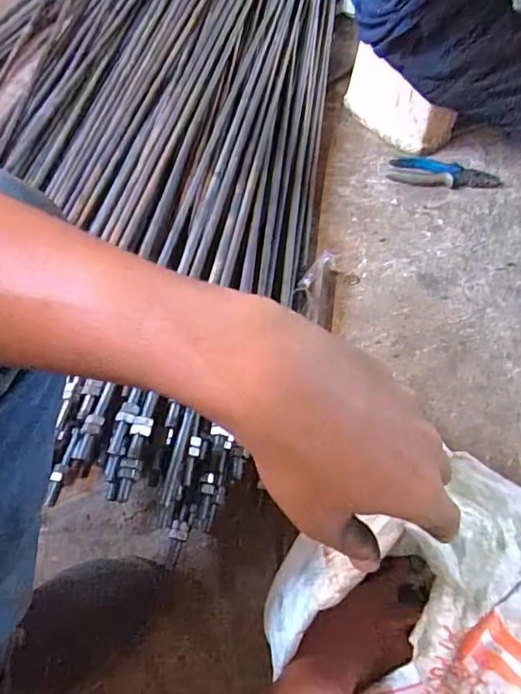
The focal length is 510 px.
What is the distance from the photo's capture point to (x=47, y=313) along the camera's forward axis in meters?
0.186

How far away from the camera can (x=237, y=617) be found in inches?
20.86

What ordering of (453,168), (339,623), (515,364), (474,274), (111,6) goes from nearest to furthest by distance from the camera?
(339,623)
(515,364)
(474,274)
(453,168)
(111,6)

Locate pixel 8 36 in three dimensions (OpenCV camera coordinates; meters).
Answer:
(-0.542, -0.670, 1.098)

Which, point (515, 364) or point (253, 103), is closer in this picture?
point (515, 364)

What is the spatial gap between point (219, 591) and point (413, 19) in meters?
0.761

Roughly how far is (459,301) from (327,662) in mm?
500

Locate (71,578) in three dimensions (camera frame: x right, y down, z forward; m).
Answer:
(-0.201, 0.248, 0.544)

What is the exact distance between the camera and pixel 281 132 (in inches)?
32.17

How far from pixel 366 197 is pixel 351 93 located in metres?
0.220

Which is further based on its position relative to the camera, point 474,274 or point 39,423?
point 474,274

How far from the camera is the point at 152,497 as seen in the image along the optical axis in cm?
59.1

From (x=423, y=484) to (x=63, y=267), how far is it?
17.0 centimetres

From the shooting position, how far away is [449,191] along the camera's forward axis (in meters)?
0.824

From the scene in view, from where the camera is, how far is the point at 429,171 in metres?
0.846

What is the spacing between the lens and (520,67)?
0.671m

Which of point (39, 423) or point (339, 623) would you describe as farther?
point (339, 623)

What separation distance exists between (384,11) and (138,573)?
2.602ft

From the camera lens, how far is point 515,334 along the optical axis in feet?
2.306

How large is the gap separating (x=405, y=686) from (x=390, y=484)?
0.317m

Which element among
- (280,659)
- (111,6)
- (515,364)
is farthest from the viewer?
(111,6)

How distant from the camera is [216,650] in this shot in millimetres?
519

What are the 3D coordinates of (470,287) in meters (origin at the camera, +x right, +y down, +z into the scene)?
(0.306, -0.086, 0.743)
